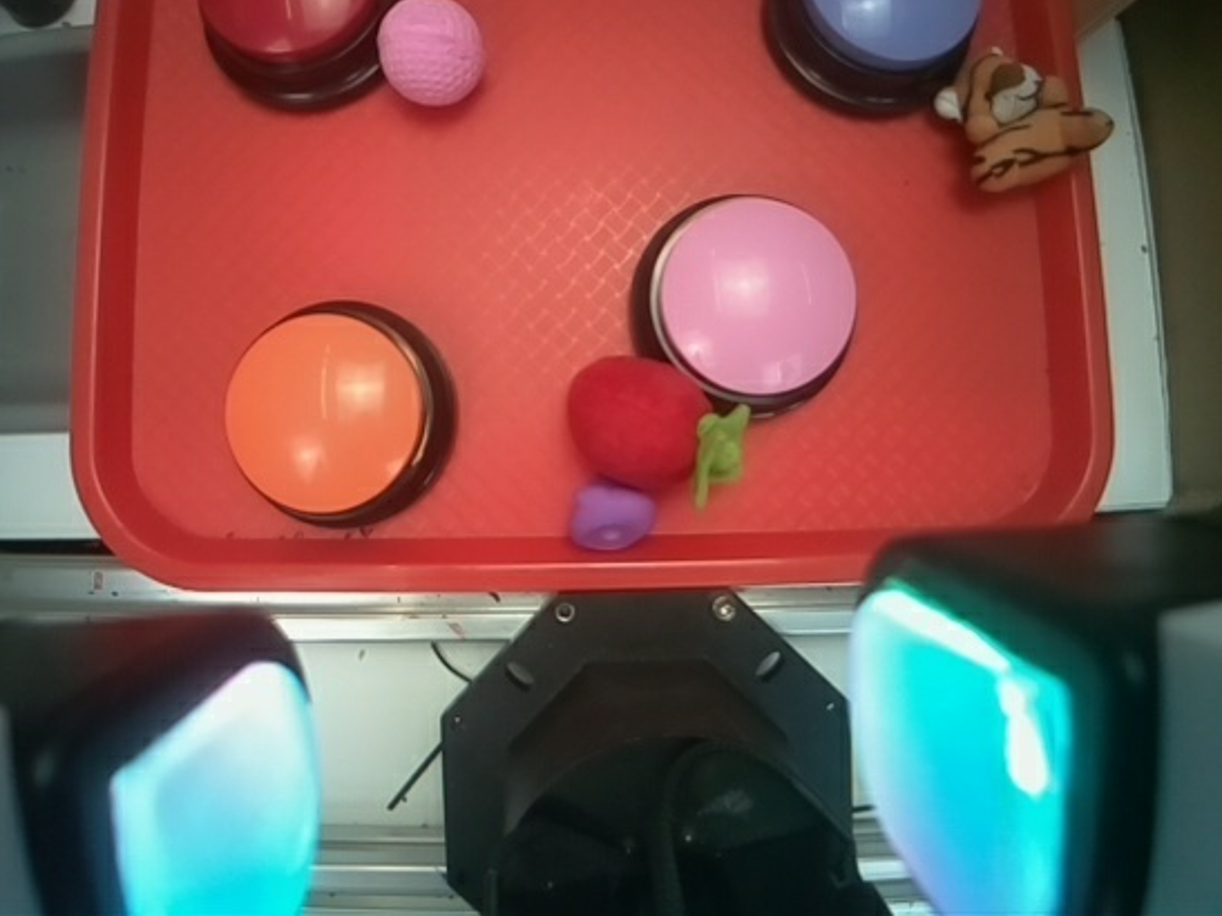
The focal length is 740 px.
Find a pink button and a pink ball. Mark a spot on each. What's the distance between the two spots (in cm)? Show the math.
Pink button: at (758, 300), depth: about 26.1 cm
Pink ball: at (427, 50), depth: about 26.1 cm
Difference across the image: about 14.9 cm
Depth difference = 26.1 - 26.1 = 0.0 cm
Straight-line distance = sqrt(difference across the image^2 + depth difference^2) = sqrt(14.9^2 + 0.0^2) = 14.9 cm
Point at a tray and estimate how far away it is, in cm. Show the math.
Pixel: (135, 179)
Edges: (82, 229), (1094, 214)
Apparent size = sqrt((1094 - 82)^2 + (229 - 214)^2) = 1012 px
Actual size: about 40.5 cm
Distance = focal length * actual size / apparent size = 740 * 40.5 / 1012 = 29.6 cm
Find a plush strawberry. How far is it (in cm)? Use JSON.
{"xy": [642, 421], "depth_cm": 25.3}
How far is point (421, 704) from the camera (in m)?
0.285
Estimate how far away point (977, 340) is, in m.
0.296
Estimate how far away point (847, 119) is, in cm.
30.1
